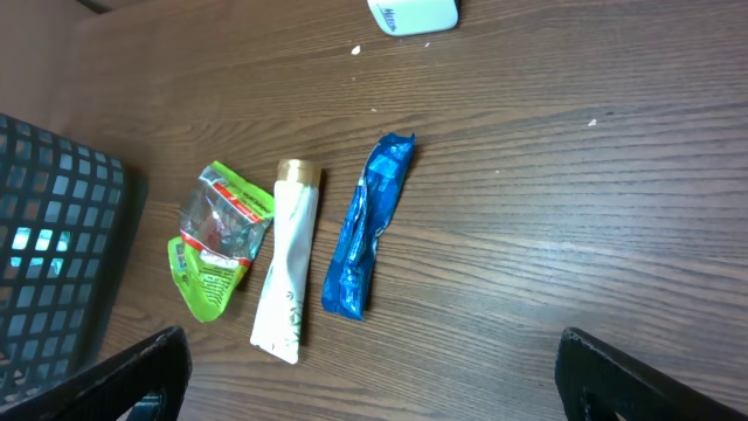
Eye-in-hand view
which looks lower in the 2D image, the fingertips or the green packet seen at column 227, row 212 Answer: the fingertips
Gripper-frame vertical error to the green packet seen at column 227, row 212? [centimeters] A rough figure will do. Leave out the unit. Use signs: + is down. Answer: 12
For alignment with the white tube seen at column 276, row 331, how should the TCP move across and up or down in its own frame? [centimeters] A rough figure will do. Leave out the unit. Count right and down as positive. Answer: [-10, 21]
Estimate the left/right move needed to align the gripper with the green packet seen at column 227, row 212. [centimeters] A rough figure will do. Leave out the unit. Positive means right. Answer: -18
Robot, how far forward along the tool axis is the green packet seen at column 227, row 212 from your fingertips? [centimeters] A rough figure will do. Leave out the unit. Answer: 34
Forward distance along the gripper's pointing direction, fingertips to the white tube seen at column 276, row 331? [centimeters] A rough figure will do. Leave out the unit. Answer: 24
